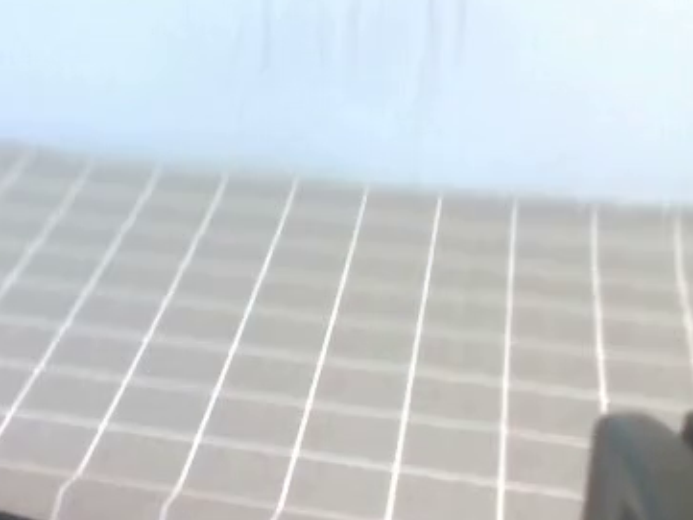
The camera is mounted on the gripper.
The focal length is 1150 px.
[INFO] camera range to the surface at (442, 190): 82 centimetres
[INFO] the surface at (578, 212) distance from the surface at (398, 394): 25 centimetres
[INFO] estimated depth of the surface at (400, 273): 71 centimetres
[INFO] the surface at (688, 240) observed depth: 77 centimetres
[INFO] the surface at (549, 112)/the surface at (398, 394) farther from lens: the surface at (549, 112)
